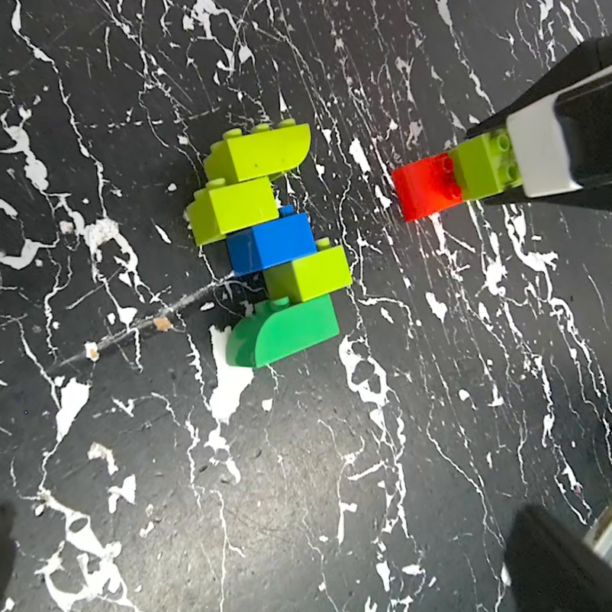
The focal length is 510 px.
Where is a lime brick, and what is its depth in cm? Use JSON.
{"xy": [319, 273], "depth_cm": 24.0}
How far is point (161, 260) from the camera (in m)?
0.240
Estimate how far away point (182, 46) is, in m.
0.262
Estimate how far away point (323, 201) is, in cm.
28.8
